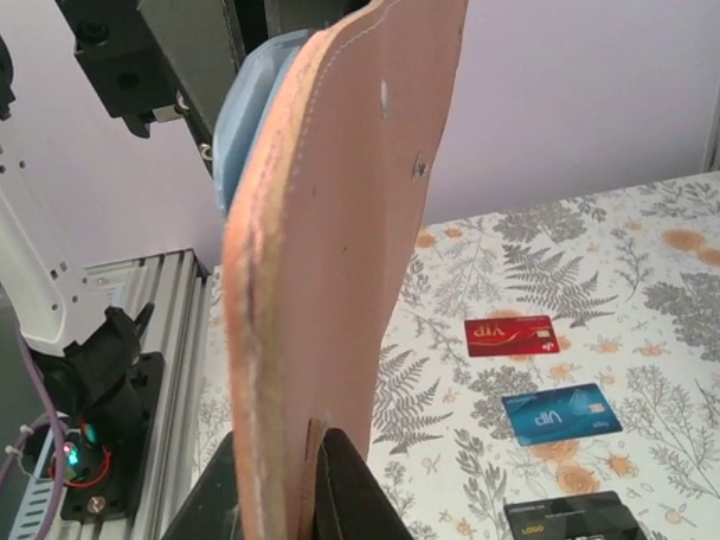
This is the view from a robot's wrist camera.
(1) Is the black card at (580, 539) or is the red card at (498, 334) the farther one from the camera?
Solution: The red card.
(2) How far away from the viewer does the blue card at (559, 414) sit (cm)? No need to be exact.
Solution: 52 cm.
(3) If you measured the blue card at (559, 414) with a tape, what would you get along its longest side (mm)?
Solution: 85 mm.
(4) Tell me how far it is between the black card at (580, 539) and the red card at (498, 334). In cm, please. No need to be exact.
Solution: 22 cm.
